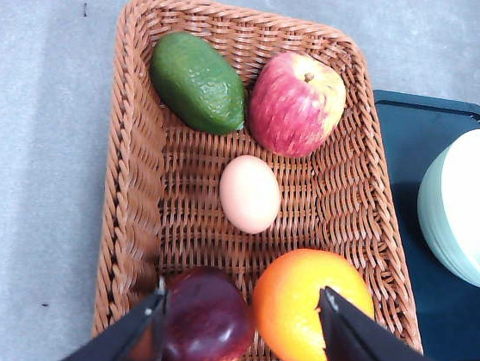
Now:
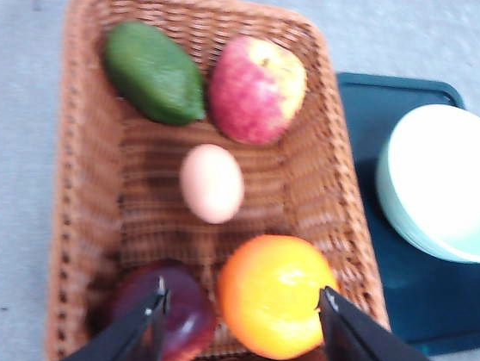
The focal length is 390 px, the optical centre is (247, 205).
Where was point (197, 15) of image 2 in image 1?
[240, 29]
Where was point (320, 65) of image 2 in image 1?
[359, 83]
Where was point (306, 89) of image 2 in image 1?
[345, 106]
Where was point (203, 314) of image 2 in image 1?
[242, 322]
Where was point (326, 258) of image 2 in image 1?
[360, 275]
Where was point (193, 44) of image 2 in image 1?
[235, 56]
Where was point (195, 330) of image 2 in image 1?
[234, 338]
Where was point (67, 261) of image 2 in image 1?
[115, 262]
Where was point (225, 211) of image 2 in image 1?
[262, 222]
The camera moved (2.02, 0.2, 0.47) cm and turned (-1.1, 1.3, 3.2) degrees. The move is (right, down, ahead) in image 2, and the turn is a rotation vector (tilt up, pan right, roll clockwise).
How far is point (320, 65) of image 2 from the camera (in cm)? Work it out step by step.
Match in image 1: (359, 83)
Lens distortion: small
Corrected for the turn = (359, 83) rotated by (1.1, -1.3, -3.2) degrees = (343, 70)
Disparity in x = 343 - 320 = 23 px
Pixels from centre = 343 - 247 = 96 px
Depth = (focal length · move right - pixels from centre · move ahead) / disparity = (390 · 2.02 - 96 · 0.47) / 23 = (787.8 - 45.12) / 23 = 742.68 / 23 = 32.3 cm
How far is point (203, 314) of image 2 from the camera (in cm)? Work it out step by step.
Match in image 1: (242, 322)
Lens distortion: small
Corrected for the turn = (242, 322) rotated by (1.1, -1.3, -3.2) degrees = (240, 314)
Disparity in x = 240 - 203 = 37 px
Pixels from centre = 240 - 247 = -7 px
Depth = (focal length · move right - pixels from centre · move ahead) / disparity = (390 · 2.02 - (-7) · 0.47) / 37 = (787.8 - (-3.29)) / 37 = 791.09 / 37 = 21.4 cm
